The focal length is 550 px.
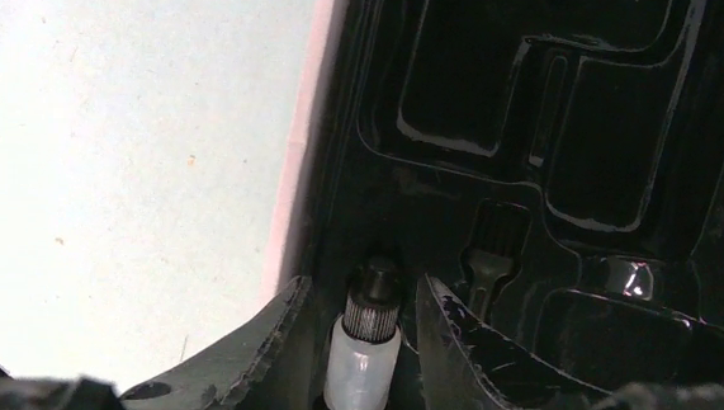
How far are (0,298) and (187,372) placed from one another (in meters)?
0.21

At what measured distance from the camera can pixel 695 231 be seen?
0.500 ft

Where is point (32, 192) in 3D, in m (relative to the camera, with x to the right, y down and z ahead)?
(-0.144, -0.005, 0.239)

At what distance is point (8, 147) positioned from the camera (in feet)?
0.79

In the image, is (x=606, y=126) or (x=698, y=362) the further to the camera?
(x=606, y=126)

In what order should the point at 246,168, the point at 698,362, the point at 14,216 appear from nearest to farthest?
the point at 698,362
the point at 246,168
the point at 14,216

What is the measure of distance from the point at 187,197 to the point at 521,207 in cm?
13.8

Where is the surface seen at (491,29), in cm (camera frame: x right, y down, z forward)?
(4.4, -6.0, 18.8)

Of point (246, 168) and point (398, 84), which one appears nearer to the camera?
point (398, 84)

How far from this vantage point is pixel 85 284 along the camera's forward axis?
9.39 inches

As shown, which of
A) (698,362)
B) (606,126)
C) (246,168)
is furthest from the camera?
(246,168)

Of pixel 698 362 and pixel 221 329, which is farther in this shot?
pixel 221 329

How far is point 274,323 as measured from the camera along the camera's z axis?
105 millimetres

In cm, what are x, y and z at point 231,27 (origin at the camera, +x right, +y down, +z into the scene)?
(-5.1, -7.0, 21.8)

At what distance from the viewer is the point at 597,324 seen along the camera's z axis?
15.8cm

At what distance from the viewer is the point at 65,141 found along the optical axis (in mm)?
234

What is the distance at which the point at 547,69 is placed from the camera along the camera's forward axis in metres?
0.18

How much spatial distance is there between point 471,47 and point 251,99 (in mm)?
87

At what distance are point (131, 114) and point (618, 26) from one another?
18.7cm

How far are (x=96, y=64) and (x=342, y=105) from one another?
0.13 m

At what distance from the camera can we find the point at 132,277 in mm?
234

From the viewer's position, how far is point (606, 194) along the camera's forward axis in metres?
0.18
